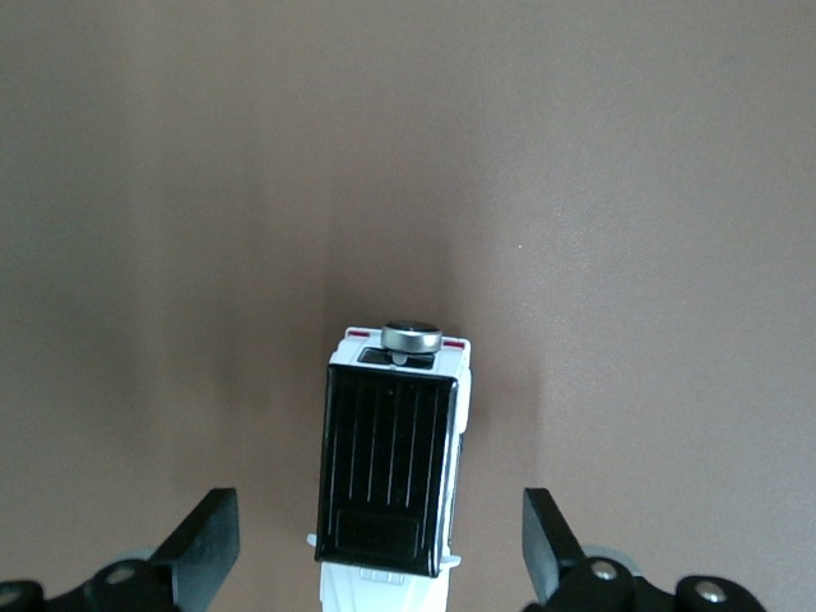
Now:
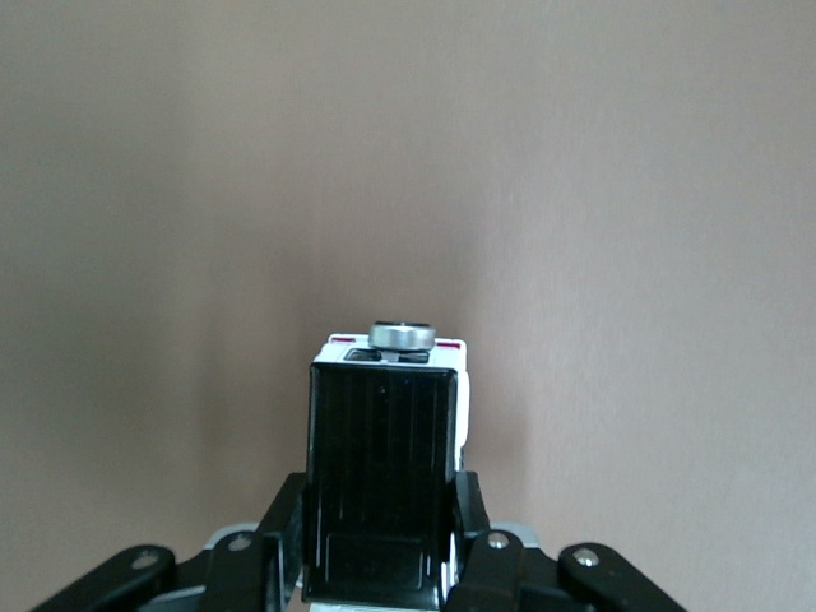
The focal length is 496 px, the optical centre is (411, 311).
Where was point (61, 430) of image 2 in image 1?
[117, 455]
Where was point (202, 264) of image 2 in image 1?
[234, 311]
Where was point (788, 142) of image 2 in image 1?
[780, 201]
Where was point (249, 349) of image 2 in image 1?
[280, 388]
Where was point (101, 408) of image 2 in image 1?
[151, 437]
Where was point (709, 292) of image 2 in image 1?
[698, 340]
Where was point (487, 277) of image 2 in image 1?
[496, 325]
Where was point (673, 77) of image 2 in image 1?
[675, 137]
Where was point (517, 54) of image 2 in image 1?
[526, 113]
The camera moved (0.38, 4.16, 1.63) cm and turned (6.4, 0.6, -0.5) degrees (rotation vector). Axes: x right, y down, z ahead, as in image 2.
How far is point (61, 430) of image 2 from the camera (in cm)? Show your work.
Match in image 1: (117, 455)
Lens distortion: small
With the camera's turn undone = (117, 455) rotated by (-6.4, -0.6, 0.5) degrees = (96, 516)
Disparity in y = 516 - 430 = 86 px
Pixels from centre = 516 - 311 = 205 px
Depth = (focal length · move down - pixels from centre · move ahead) / disparity = (496 · 4.16 - 205 · 1.63) / 86 = (2063.36 - 334.15) / 86 = 1729.21 / 86 = 20.1 cm
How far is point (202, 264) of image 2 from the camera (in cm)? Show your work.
Match in image 1: (234, 311)
Lens distortion: small
With the camera's turn undone = (234, 311) rotated by (-6.4, -0.6, 0.5) degrees = (227, 365)
Disparity in y = 365 - 264 = 101 px
Pixels from centre = 365 - 311 = 54 px
Depth = (focal length · move down - pixels from centre · move ahead) / disparity = (496 · 4.16 - 54 · 1.63) / 101 = (2063.36 - 88.02) / 101 = 1975.34 / 101 = 19.6 cm
